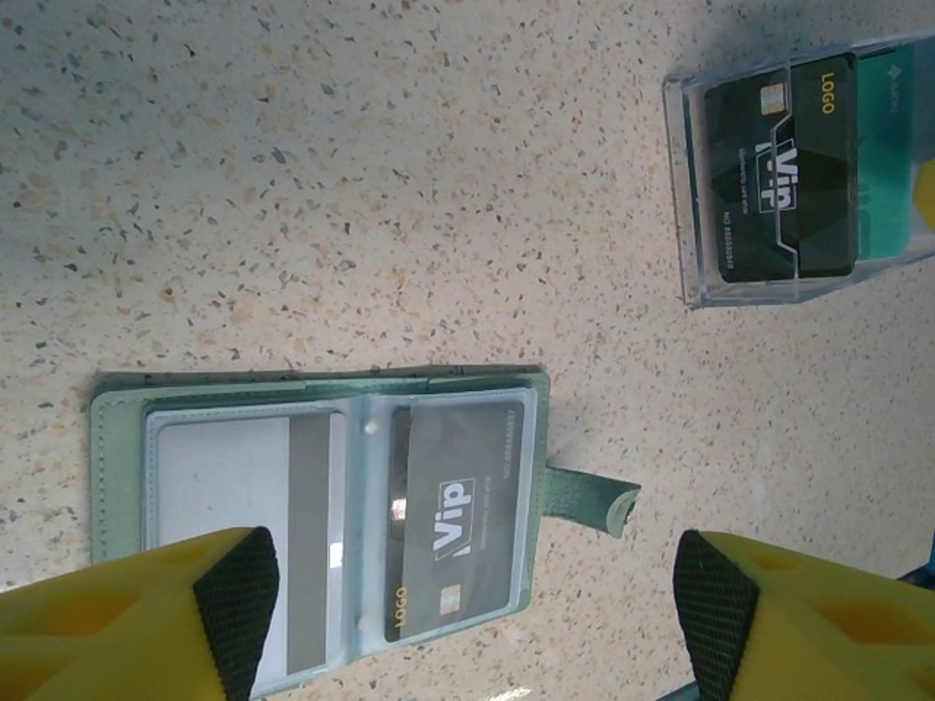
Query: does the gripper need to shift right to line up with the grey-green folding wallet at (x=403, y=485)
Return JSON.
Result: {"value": false}
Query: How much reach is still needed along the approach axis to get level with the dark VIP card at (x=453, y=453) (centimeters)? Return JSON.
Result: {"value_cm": 9.7}
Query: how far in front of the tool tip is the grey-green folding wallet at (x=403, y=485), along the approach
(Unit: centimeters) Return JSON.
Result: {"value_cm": 8.5}
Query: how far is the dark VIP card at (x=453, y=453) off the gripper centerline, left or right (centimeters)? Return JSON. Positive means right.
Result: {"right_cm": -0.8}
